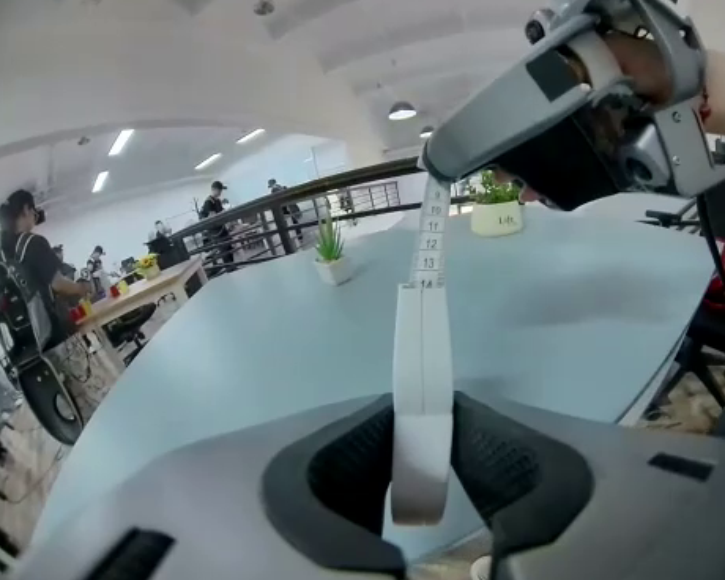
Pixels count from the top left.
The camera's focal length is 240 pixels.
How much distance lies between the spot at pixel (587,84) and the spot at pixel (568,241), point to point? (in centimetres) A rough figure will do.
44 cm
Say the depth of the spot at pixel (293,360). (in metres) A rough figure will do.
0.27 m
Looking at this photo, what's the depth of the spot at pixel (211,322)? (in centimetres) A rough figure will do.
44 cm
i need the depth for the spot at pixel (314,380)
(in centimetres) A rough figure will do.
23 cm
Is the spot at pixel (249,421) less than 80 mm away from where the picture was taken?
no
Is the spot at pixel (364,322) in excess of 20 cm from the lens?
yes
